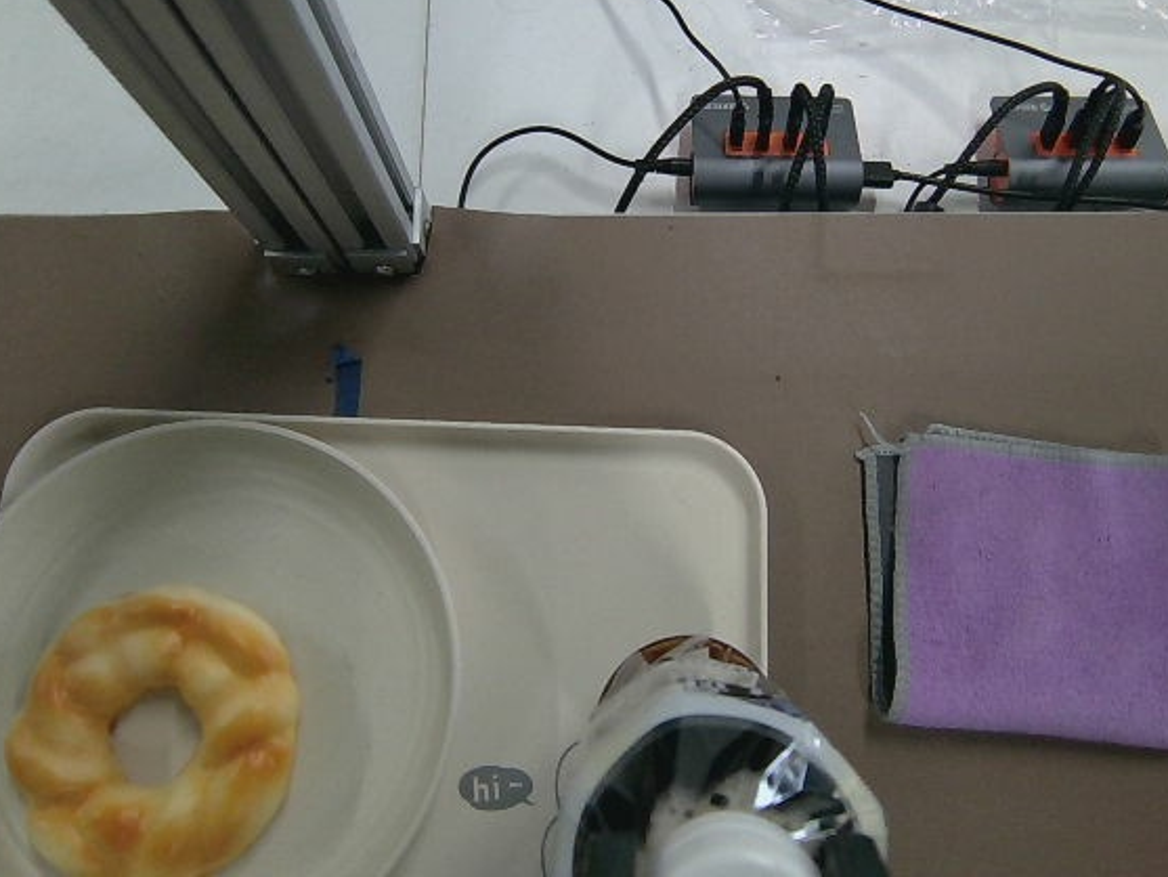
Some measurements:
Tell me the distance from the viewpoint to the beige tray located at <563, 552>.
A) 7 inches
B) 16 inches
B) 16 inches
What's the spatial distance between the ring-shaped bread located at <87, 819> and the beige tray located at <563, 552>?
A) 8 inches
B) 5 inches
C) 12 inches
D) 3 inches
A) 8 inches
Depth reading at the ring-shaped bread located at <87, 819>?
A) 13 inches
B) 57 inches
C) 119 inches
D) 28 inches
A) 13 inches
